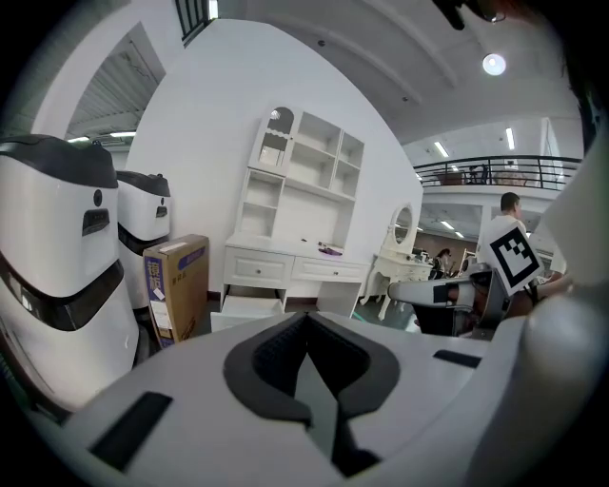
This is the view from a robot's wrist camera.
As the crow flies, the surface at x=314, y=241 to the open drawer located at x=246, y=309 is 3.0 feet.
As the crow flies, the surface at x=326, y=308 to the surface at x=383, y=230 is 4.2 feet.
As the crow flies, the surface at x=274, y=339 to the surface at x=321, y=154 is 4.5 feet.
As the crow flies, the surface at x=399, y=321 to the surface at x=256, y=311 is 5.9 feet.
